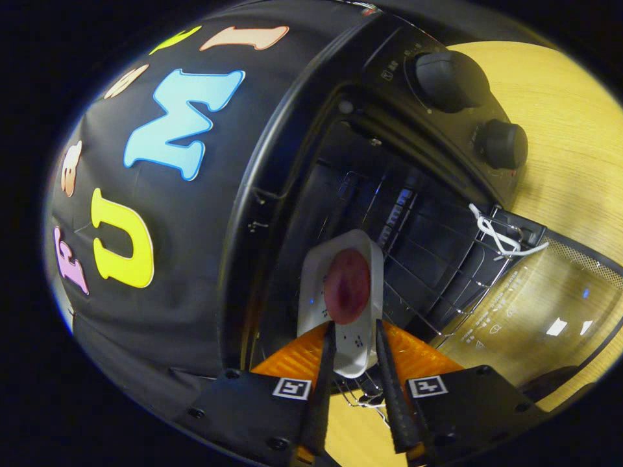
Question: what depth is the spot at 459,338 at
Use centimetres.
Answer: 12.6

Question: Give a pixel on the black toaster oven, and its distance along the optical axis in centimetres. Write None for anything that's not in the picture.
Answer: 291,150, 6.3 cm

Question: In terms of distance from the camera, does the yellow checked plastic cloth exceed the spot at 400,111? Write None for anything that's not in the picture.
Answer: None

